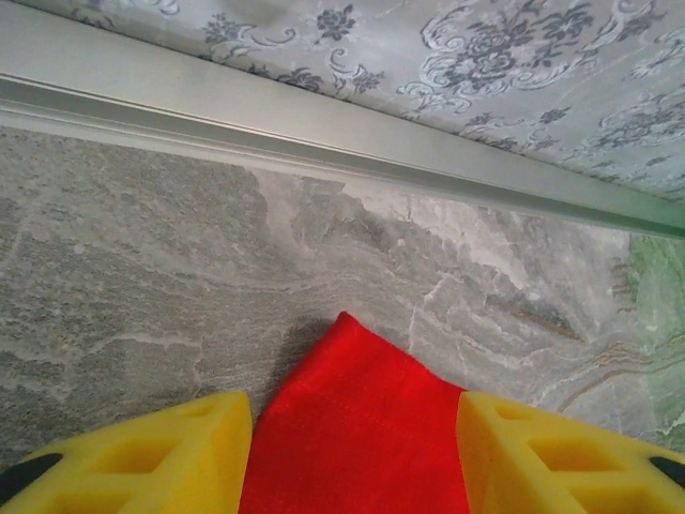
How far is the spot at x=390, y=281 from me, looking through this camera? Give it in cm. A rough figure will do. Approximately 13 cm.
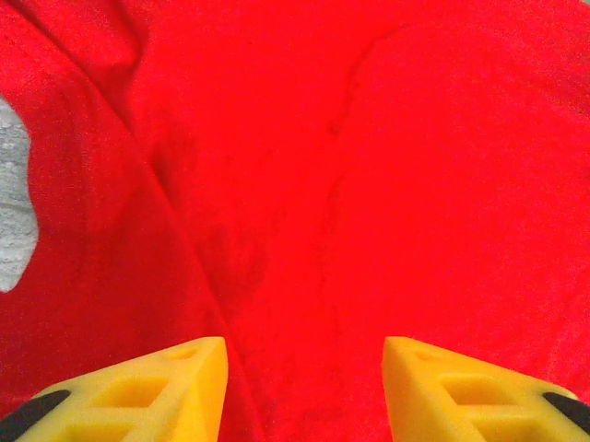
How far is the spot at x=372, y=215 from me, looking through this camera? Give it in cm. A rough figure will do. Approximately 19 cm.
